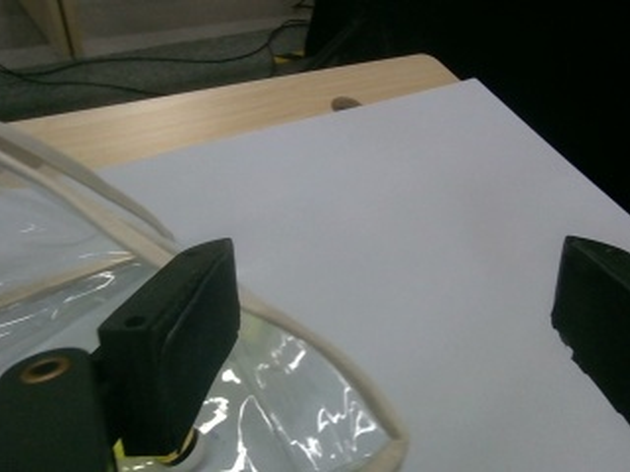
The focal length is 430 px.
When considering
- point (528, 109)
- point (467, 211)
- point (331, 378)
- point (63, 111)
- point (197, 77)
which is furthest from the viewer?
point (197, 77)

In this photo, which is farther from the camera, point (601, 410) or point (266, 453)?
point (601, 410)

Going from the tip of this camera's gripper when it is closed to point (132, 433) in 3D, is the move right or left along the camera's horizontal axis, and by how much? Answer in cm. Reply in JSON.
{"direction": "left", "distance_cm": 4.8}

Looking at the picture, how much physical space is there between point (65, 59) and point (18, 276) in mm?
1423

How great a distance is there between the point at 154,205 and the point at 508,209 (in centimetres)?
39.5

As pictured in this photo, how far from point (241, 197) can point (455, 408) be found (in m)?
0.27

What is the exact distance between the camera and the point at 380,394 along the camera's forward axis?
0.34 meters

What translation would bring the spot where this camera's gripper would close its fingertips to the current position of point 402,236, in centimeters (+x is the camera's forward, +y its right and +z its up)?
(32.8, 7.2, 0.7)

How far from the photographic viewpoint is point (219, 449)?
28.2 centimetres

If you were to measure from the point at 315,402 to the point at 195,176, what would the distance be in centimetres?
24.0

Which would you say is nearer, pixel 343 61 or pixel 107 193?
pixel 107 193

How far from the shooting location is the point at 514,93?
44.67 inches

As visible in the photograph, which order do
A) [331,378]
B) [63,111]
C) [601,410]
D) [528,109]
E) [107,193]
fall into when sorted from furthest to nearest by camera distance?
[63,111], [528,109], [601,410], [331,378], [107,193]

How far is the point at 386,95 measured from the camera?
24.59 inches

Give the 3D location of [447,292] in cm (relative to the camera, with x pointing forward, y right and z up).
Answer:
(41.1, 13.1, -5.5)

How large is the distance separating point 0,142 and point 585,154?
111.9 cm

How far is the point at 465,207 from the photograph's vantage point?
0.49m

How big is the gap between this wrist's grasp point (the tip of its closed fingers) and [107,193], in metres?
0.23

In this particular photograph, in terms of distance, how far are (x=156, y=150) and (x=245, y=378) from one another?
0.862 feet

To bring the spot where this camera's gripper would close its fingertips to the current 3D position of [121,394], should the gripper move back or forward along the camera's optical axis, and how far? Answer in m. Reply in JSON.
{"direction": "back", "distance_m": 0.046}

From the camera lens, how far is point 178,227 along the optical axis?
0.39 m

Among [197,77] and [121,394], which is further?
[197,77]

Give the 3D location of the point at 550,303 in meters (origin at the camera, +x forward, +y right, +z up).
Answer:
(0.431, 0.250, -0.072)

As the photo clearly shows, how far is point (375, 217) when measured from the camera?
0.45 m

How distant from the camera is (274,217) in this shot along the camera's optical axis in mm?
417

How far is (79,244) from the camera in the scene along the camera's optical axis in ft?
1.16

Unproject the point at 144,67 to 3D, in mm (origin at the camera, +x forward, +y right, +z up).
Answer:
(1548, -590, 589)
